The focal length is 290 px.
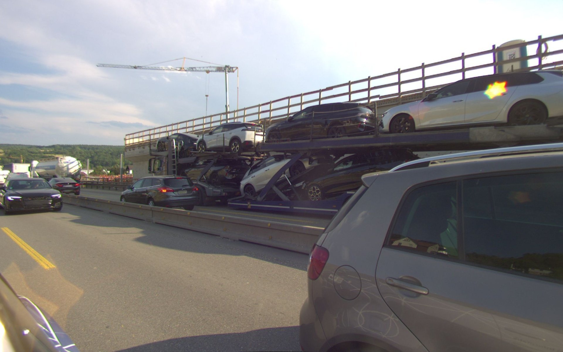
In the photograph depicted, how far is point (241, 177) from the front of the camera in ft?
44.2

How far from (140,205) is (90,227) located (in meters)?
1.67

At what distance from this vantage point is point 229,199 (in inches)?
561

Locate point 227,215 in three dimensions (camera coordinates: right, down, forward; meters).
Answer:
(-1.88, 1.47, 11.02)

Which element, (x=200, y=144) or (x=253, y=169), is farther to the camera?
(x=200, y=144)

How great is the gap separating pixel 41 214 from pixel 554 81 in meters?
16.9

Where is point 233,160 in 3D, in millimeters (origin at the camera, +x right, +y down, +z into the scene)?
(-2036, -670, 13553)

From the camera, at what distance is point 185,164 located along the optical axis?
15031 mm

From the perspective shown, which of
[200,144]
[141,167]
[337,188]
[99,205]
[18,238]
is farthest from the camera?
[141,167]

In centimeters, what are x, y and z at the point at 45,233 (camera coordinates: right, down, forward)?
(-620, 153, 783)

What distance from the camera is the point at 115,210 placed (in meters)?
11.6

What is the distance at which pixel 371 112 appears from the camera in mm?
9056

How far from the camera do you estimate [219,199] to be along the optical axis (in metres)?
14.1

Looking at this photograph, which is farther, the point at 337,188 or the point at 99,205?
the point at 99,205

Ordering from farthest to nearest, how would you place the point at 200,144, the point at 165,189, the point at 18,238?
the point at 200,144, the point at 165,189, the point at 18,238

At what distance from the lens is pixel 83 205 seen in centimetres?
1436

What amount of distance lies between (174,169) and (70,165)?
82.4ft

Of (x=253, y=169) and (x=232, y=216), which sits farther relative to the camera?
(x=253, y=169)

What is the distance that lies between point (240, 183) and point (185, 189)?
5.09m

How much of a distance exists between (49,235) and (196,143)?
8.76 metres

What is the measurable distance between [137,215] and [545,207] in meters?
10.8

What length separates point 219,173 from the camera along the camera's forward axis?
14.1 meters

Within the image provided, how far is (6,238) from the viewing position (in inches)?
283
